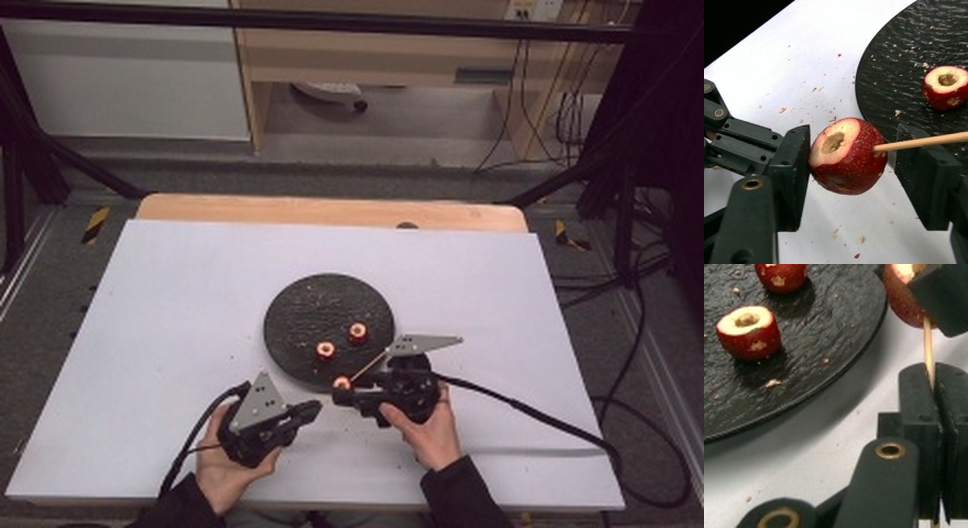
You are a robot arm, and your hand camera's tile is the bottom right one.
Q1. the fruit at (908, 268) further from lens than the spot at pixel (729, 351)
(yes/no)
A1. no

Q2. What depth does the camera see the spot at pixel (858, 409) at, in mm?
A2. roughly 175mm

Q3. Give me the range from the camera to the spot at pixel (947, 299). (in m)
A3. roughly 0.100m

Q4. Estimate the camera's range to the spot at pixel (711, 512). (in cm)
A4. roughly 15.1cm

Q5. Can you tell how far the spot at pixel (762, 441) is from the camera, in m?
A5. roughly 0.169m

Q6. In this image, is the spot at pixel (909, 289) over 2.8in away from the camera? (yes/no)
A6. yes

